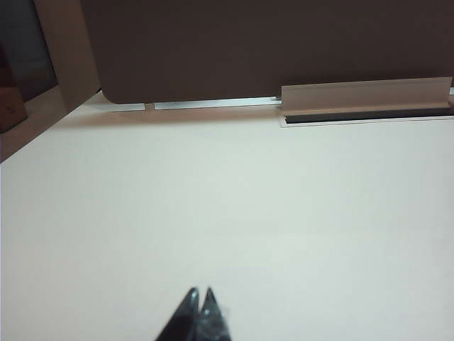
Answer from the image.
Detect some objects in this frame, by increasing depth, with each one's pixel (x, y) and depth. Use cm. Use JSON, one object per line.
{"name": "dark brown desk divider", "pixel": [150, 51], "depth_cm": 72.6}
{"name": "brown cardboard box", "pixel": [13, 111], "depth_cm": 218.8}

